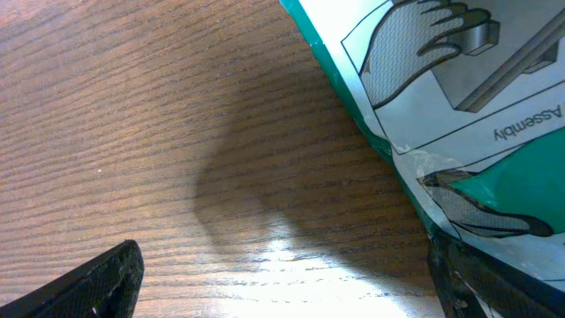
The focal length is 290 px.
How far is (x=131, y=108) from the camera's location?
0.12m

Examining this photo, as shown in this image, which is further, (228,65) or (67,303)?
(228,65)

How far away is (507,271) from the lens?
67 millimetres

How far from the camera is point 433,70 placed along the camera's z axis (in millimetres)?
73

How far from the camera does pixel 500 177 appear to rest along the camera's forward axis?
0.234 ft

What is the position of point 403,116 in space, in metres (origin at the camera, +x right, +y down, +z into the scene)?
(0.034, -0.012, 0.079)

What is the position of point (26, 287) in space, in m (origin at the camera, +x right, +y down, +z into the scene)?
(-0.133, 0.068, 0.150)

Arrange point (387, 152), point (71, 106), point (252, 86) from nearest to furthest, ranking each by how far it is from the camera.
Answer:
point (387, 152)
point (252, 86)
point (71, 106)

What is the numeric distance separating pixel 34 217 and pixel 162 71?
0.343 ft

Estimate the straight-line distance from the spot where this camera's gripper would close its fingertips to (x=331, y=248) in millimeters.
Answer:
22

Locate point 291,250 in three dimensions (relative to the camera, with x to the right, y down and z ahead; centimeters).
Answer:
(0.5, 3.6, 11.0)

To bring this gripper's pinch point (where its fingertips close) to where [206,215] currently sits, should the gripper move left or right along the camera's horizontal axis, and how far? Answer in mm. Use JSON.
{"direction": "left", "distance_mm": 30}

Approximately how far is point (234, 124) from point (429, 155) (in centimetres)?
6.9

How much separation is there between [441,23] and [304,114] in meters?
0.05

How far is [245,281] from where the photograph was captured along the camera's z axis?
0.380ft

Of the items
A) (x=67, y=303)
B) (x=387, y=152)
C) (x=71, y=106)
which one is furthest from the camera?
(x=71, y=106)

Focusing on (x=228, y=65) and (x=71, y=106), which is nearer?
(x=228, y=65)

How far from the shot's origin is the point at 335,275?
4.17 inches

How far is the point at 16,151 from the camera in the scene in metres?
0.14

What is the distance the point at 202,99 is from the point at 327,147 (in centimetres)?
5.4

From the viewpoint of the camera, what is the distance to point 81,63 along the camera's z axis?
5.16 inches

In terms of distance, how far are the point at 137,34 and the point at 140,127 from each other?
4.0 cm

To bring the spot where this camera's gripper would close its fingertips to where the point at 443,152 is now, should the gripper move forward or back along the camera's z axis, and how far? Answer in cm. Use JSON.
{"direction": "back", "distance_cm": 1.8}

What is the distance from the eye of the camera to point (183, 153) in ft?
0.39

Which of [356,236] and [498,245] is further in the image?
[356,236]

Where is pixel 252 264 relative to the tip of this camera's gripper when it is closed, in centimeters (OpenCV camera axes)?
(-1.1, 0.8, 2.0)

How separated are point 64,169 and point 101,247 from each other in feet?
0.14
